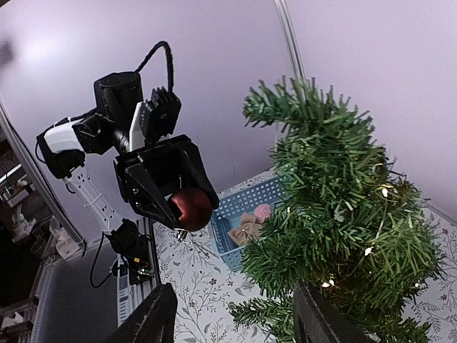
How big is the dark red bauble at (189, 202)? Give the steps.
Real span ~ 4.4 cm
Endpoints: (183, 189), (201, 228)
Apparent span = sqrt((201 - 183)**2 + (228 - 189)**2) = 43 px
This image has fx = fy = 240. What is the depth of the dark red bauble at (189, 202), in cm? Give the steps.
Depth = focal length * real span / apparent span = 240 * 4.4 / 43 = 24.6 cm
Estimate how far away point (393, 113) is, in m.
0.541
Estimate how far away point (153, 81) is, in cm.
70.9
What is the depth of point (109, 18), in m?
0.582
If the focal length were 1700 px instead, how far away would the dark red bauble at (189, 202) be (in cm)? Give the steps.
Depth = focal length * real span / apparent span = 1700 * 4.4 / 43 = 174.0 cm
